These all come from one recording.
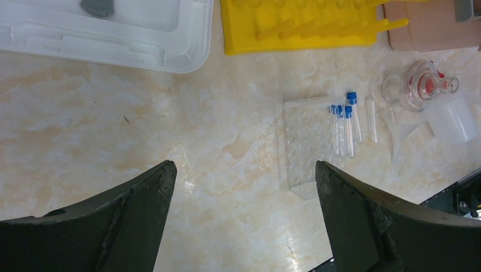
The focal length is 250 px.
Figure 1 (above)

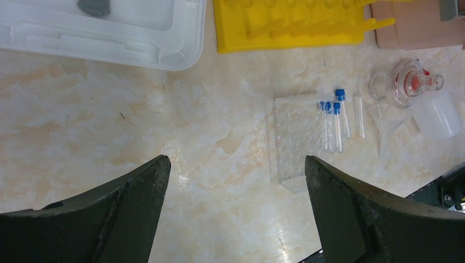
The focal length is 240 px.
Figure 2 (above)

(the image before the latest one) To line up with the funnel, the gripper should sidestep right.
